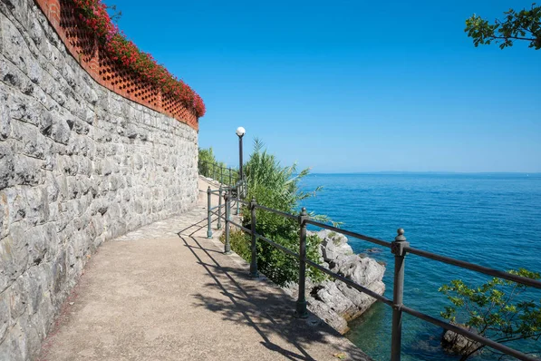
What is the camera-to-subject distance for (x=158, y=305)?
3.80 m

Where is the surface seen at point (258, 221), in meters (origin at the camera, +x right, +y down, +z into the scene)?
(-0.26, 0.92, 7.97)

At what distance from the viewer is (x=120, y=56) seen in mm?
6769

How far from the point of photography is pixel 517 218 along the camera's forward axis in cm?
3535

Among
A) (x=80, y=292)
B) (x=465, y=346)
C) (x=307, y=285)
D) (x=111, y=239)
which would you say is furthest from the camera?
(x=307, y=285)

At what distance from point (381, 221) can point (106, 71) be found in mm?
28997

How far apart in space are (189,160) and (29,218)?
360 inches

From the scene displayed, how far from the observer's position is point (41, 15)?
3294 mm

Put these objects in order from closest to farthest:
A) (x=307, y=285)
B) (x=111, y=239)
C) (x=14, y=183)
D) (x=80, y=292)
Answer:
(x=14, y=183), (x=80, y=292), (x=111, y=239), (x=307, y=285)

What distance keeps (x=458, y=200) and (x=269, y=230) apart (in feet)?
178

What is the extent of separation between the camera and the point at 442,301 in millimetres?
12876

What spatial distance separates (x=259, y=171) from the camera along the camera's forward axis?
13.3 meters

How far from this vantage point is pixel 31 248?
2.72 meters

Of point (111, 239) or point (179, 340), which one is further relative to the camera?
point (111, 239)

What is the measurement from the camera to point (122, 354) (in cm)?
284

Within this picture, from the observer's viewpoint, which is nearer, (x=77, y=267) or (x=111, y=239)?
(x=77, y=267)

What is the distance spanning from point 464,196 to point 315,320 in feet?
225

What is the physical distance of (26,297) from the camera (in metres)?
2.55

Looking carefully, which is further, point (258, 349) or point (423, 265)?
point (423, 265)

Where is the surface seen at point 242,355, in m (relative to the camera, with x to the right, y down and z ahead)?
(-0.22, 1.39, 2.86)

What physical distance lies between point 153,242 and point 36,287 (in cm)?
377

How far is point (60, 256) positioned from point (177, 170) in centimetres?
687

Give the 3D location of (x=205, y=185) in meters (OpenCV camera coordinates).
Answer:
(-3.07, 0.23, 16.82)
